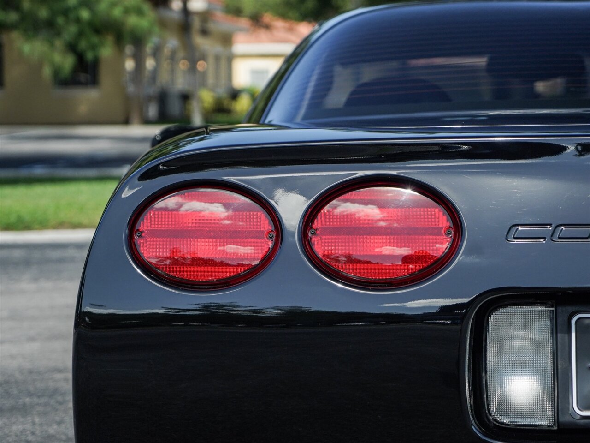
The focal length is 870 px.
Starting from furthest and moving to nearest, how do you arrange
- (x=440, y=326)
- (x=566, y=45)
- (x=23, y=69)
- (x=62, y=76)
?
(x=23, y=69)
(x=62, y=76)
(x=566, y=45)
(x=440, y=326)

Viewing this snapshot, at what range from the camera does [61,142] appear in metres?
20.7

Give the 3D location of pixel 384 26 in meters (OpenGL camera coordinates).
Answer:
(0.29, 0.63, -2.82)

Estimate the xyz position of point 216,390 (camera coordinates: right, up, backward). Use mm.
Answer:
(-137, -296, -1525)

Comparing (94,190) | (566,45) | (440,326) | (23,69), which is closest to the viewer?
(440,326)

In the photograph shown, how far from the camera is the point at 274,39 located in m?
54.9

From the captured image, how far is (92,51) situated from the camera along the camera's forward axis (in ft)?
60.6

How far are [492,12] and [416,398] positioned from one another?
175 cm

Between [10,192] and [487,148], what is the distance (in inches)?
372

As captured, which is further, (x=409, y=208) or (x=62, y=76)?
(x=62, y=76)

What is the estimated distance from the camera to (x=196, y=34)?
37969 millimetres

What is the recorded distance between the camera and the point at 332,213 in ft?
5.14

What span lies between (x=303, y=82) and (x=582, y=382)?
1.44 meters

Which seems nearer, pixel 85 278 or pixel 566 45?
pixel 85 278

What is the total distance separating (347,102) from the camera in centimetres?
255

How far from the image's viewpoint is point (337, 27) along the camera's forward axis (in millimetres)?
2879

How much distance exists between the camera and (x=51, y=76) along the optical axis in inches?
1027

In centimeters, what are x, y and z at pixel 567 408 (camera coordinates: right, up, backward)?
(47, -32, -149)

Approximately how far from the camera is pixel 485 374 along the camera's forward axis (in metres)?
1.52

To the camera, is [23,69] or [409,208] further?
[23,69]

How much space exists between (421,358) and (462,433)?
0.48 feet

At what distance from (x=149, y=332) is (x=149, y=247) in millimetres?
162

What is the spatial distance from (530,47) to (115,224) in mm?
1591
